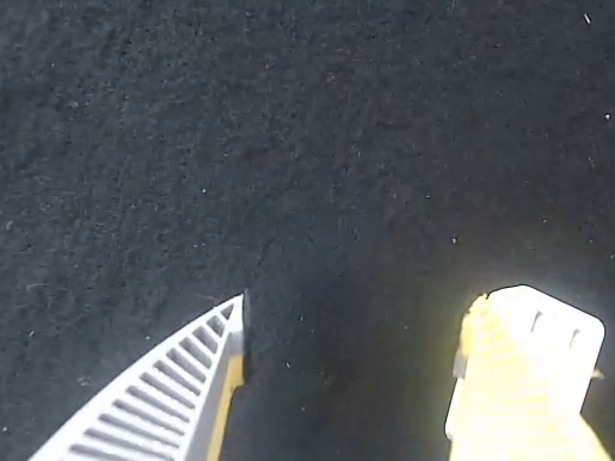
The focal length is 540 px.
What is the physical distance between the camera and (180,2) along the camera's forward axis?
0.614 feet

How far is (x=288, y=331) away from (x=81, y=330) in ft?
0.195

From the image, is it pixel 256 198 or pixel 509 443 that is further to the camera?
pixel 256 198

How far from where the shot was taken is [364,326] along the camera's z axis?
166 millimetres

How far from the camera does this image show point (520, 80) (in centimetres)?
19.7

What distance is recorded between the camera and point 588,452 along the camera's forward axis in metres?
0.081

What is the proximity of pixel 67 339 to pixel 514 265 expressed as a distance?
139mm

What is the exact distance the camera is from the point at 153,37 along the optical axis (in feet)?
0.599

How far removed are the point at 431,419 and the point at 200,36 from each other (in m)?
0.144

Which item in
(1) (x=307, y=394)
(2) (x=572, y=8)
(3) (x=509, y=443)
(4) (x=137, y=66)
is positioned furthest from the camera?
(2) (x=572, y=8)

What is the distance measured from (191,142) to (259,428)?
90mm

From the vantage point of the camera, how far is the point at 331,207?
0.175 m

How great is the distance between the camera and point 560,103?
19.7 centimetres

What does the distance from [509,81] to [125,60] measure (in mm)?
133

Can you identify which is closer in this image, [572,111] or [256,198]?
[256,198]

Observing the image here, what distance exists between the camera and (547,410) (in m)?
0.089

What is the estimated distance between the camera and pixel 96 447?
0.082 metres

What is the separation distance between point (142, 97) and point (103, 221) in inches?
1.70

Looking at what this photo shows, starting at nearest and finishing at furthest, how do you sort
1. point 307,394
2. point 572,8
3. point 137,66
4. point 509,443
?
point 509,443 < point 307,394 < point 137,66 < point 572,8

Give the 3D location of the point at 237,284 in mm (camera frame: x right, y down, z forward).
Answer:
(-21, 17, 165)

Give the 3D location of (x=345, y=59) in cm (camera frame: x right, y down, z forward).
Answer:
(1.3, -6.0, 19.0)

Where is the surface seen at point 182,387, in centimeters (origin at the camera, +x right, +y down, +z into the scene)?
(-2.2, 2.7, 9.5)
